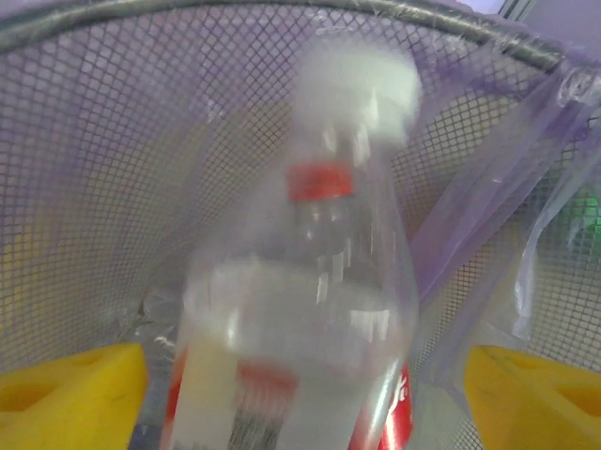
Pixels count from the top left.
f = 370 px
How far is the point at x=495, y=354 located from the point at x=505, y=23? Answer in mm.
122 millimeters
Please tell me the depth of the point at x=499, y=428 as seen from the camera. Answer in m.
0.07 meters
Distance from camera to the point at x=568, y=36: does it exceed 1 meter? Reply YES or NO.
NO
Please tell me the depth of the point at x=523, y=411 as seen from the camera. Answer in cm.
7 centimeters
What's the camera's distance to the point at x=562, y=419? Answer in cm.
6 centimeters
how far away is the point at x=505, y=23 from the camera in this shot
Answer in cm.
13 centimeters
